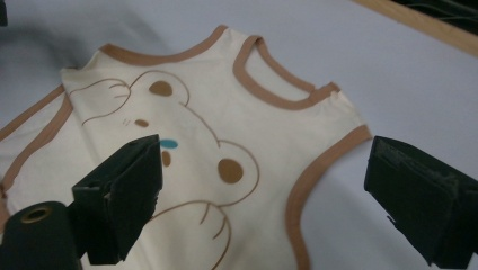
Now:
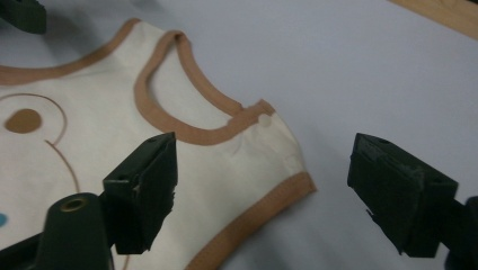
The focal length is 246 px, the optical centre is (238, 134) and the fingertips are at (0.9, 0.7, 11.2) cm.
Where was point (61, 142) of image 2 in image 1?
[189, 103]
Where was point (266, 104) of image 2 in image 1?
[335, 84]
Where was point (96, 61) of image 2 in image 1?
[199, 53]
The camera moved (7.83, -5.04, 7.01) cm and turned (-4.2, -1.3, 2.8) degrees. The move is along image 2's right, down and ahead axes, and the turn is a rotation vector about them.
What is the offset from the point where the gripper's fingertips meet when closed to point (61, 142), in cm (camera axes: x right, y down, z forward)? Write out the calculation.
Match in image 1: (189, 103)
Lens distortion: small
Without the rotation = (189, 103) rotated by (4.2, 1.3, -2.8) degrees = (192, 87)
Disparity in x = 192 − 61 = 131 px
Pixels from centre = 192 − 238 = -46 px
Depth = (focal length × move right − pixels from centre × move ahead) ÷ disparity = (246 × 7.83 − (-46) × 7.01) ÷ 131 = (1926.18 − (-322.46)) ÷ 131 = 2248.64 ÷ 131 = 17.2 cm
Right of the camera = (x − centre x) × depth ÷ focal length = (61 − 238) × 17.2 ÷ 246 = -12.4 cm
Down from the camera = (y − centre y) × depth ÷ focal length = (142 − 134) × 17.2 ÷ 246 = 0.6 cm
From the fingertips = (right, down, depth) − fingertips = (-12.4, 0.6, 17.2) − (0.9, 0.7, 11.2) = (-13.3, -0.1, 6.0) cm
Between the fingers? no
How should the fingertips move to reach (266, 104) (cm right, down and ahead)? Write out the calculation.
Match in image 1: (335, 84)
Lens distortion: small
Without the rotation = (335, 84) rotated by (4.2, 1.3, -2.8) degrees = (340, 59)
Disparity in x = 340 − 266 = 74 px
Pixels from centre = 340 − 238 = 102 px
Depth = (focal length × move right − pixels from centre × move ahead) ÷ disparity = (246 × 7.83 − 102 × 7.01) ÷ 74 = (1926.18 − 715.02) ÷ 74 = 1211.16 ÷ 74 = 16.4 cm
Right of the camera = (x − centre x) × depth ÷ focal length = (266 − 238) × 16.4 ÷ 246 = 1.9 cm
Down from the camera = (y − centre y) × depth ÷ focal length = (104 − 134) × 16.4 ÷ 246 = -2.0 cm
From the fingertips = (right, down, depth) − fingertips = (1.9, -2.0, 16.4) − (0.9, 0.7, 11.2) = (1.0, -2.7, 5.2) cm
Between the fingers? no
